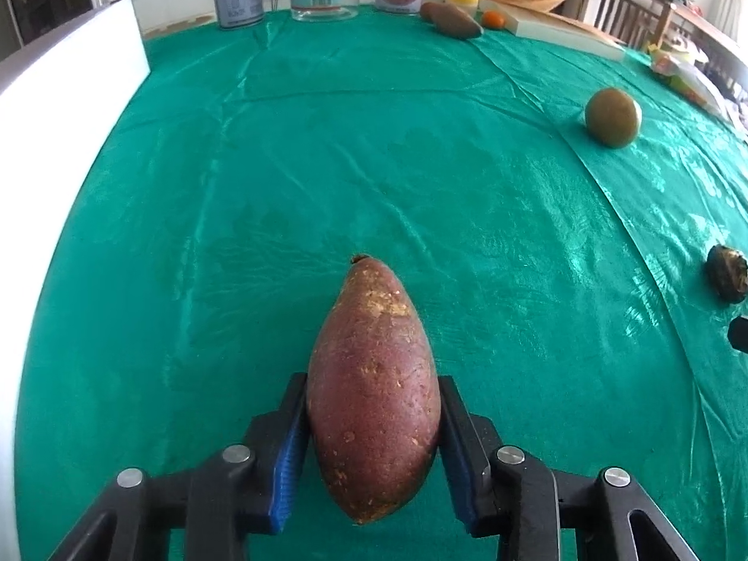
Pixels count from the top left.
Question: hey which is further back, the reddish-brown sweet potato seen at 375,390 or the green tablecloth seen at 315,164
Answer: The green tablecloth.

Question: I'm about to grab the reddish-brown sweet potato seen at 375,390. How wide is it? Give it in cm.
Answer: 3.7 centimetres.

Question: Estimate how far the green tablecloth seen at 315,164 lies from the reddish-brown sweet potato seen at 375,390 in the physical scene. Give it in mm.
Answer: 146 millimetres.

